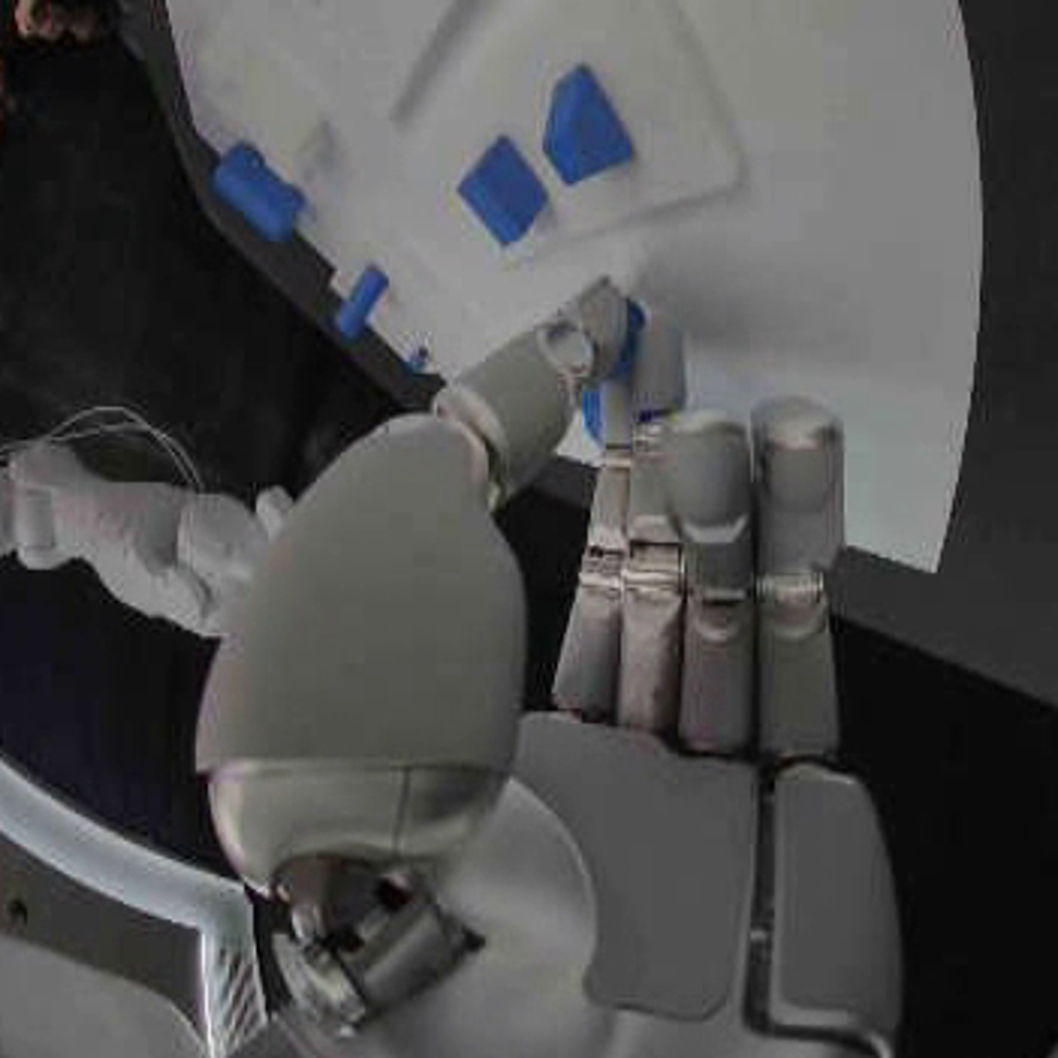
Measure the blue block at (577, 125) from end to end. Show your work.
Physical size ≈ 2.0 cm
Edge pixels: (557, 84), (600, 170)
Apparent size = √((600 − 557)² + (170 − 84)²) = 96 px
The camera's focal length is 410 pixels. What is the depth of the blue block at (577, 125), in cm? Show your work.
Depth = focal length × physical size ÷ apparent size = 410 × 2.0 ÷ 96 = 8.5 cm
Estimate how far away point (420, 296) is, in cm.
25.1
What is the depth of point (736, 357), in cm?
13.5
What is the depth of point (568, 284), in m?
0.163
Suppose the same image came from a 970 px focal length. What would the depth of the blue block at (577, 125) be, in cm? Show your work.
Depth = focal length × physical size ÷ apparent size = 970 × 2.0 ÷ 96 = 20.2 cm
